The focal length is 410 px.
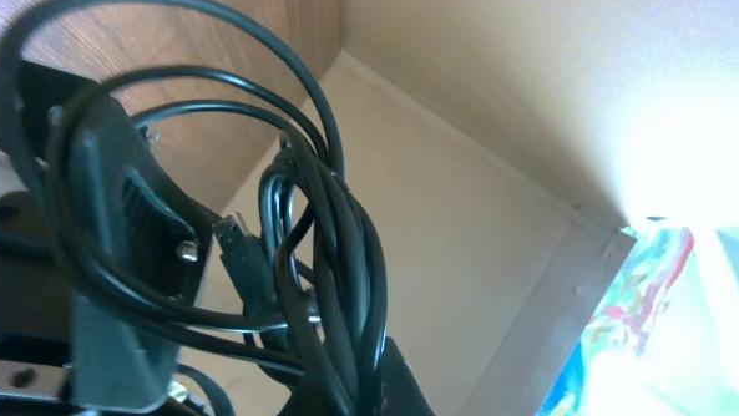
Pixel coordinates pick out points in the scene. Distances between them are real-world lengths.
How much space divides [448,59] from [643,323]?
2232mm

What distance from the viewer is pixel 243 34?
0.513m

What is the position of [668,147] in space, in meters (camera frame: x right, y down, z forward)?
(0.429, -0.087, 0.582)

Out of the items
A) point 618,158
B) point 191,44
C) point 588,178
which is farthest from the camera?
point 588,178

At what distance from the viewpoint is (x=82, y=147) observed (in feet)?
0.251

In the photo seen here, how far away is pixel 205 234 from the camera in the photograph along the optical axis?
0.455 feet

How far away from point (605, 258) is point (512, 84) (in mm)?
461

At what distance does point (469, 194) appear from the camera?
34.71 inches

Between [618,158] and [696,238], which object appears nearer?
[618,158]

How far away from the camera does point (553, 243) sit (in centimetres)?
87.4

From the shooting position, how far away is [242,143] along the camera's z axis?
716mm

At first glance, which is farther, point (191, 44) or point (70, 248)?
point (191, 44)

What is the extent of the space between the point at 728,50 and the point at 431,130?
0.524m

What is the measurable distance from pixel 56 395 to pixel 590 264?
0.941m

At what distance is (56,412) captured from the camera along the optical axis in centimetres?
11.8

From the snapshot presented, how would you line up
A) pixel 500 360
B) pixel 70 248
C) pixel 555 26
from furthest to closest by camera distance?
1. pixel 500 360
2. pixel 555 26
3. pixel 70 248

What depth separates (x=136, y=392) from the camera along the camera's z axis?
0.103 m

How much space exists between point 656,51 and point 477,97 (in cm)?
31.0

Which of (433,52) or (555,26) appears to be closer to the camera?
(555,26)

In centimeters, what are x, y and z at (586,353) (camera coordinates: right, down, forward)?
(118.9, 79.6, 220.9)

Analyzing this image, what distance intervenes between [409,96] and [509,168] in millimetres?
268

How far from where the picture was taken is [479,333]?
86.4 cm

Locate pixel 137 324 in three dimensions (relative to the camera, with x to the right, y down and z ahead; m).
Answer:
(-0.055, 0.028, 0.094)
